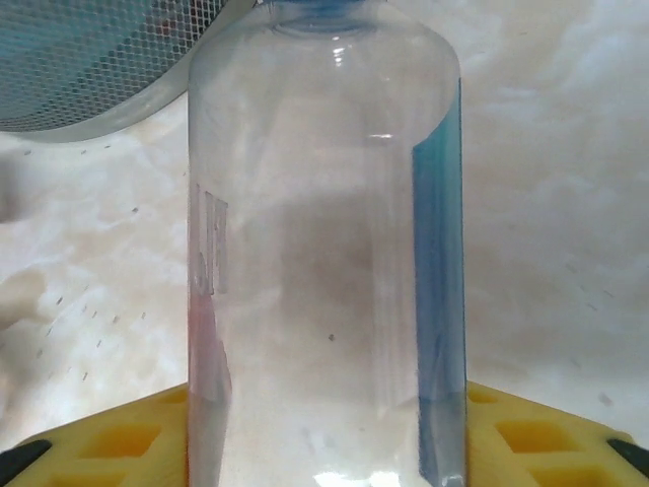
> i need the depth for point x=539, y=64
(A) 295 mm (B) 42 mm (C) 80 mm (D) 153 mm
D
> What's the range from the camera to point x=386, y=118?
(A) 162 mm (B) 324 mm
A
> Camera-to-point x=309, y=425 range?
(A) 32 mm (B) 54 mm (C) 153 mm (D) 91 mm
C
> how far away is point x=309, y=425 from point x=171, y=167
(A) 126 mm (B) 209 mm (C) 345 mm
A
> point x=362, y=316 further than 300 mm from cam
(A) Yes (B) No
B
